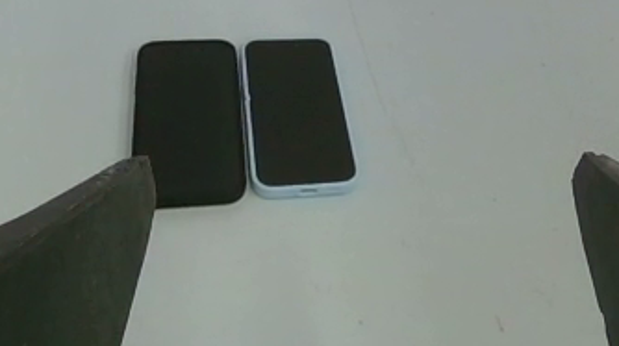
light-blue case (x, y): column 299, row 113
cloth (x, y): not in frame
